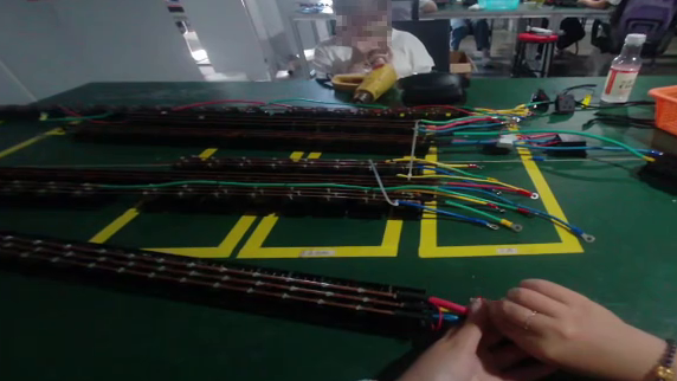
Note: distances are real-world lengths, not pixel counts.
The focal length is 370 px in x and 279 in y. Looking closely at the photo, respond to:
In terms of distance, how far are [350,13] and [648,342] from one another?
1.277 m

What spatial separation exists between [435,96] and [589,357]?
2.323 feet

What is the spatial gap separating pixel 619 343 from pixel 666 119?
0.653m

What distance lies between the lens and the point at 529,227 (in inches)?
17.40

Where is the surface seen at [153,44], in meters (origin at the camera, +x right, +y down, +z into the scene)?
(-0.699, -0.769, 1.688)

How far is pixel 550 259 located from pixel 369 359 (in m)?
0.241

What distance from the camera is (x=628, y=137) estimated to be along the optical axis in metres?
0.612

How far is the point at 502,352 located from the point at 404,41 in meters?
1.319

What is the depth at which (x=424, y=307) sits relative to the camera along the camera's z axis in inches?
13.20

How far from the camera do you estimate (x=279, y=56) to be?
140.95 inches

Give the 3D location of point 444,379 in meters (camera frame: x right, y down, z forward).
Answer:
(0.075, 0.177, 0.260)

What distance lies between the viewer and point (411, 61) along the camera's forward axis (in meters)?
1.276

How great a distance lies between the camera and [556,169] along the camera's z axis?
55.7 cm

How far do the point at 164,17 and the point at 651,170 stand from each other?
76.27 inches

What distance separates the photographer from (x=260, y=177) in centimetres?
60.8

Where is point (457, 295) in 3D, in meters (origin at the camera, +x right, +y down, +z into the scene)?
(0.123, 0.145, 0.373)

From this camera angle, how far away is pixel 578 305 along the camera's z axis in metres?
0.254

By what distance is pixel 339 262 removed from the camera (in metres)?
0.459
